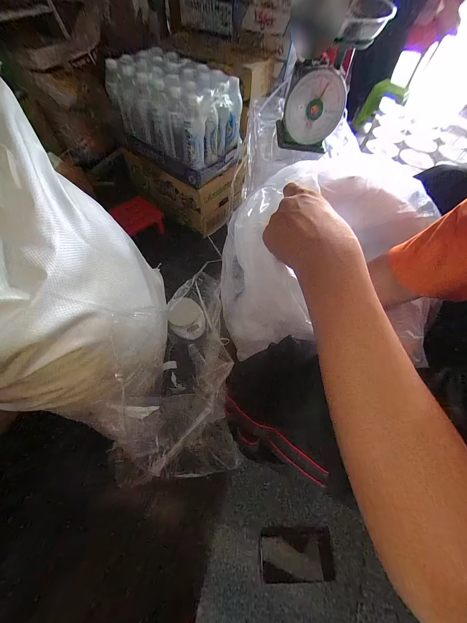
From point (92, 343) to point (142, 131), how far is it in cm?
77.8

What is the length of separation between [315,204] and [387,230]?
270mm

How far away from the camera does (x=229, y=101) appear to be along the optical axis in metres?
0.698

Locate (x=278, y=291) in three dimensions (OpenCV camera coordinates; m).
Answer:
(0.061, -0.027, 0.314)

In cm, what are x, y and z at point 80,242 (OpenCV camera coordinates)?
(-23.2, -10.5, 34.9)

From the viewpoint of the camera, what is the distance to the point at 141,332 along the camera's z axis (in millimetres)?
396

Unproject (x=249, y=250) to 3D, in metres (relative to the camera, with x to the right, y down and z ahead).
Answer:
(0.024, -0.090, 0.342)

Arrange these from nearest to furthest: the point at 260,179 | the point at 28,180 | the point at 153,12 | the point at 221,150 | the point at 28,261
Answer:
the point at 28,261 → the point at 28,180 → the point at 260,179 → the point at 221,150 → the point at 153,12

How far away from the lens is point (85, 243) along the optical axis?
357 millimetres

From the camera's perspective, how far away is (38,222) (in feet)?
0.990

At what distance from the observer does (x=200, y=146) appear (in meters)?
0.716

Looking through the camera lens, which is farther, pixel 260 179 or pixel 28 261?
pixel 260 179

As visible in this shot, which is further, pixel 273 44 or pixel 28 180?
pixel 273 44

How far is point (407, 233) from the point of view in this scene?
0.404 m

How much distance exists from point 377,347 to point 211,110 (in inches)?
30.55

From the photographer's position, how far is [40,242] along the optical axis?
293 mm

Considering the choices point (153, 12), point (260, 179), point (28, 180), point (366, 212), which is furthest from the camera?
point (153, 12)

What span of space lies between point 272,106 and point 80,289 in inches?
30.47

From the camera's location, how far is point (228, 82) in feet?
2.182

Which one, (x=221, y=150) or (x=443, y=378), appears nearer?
(x=443, y=378)

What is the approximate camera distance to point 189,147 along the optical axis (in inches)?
27.84

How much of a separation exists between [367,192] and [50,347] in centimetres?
52.3

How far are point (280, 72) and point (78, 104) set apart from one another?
87.6 cm
